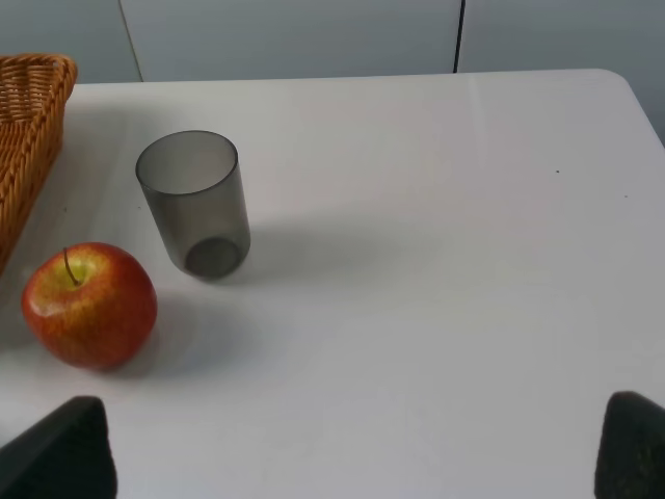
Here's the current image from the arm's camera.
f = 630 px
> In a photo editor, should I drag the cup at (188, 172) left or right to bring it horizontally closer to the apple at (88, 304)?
left
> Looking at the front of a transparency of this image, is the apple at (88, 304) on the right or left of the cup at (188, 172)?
left
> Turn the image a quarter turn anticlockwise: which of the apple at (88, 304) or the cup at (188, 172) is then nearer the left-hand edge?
the cup
